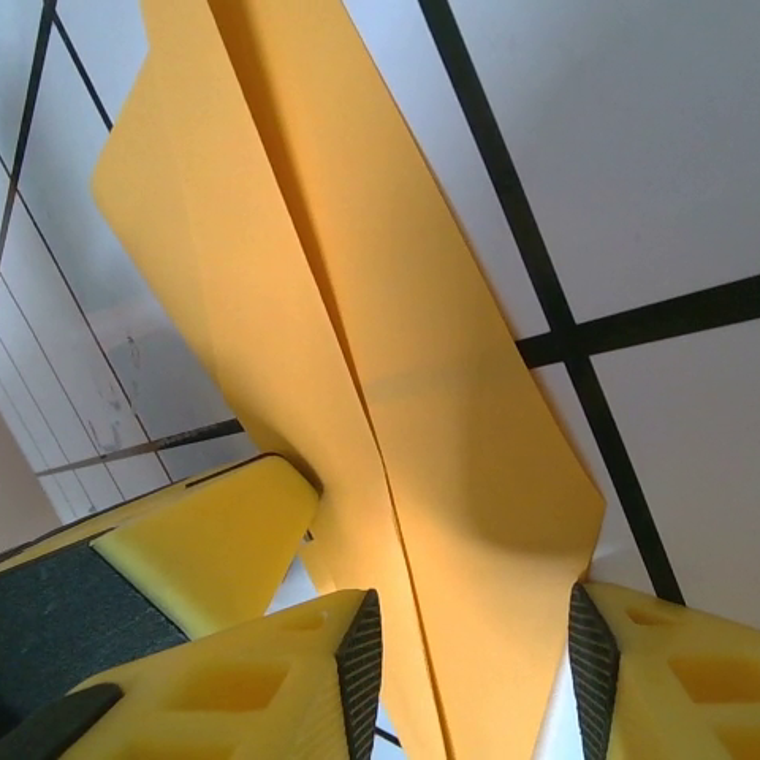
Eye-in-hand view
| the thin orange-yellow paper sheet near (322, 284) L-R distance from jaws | 0.026m to the left. |
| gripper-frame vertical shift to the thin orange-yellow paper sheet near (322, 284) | 0.041m up. |
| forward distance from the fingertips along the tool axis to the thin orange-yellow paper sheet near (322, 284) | 0.033m. |
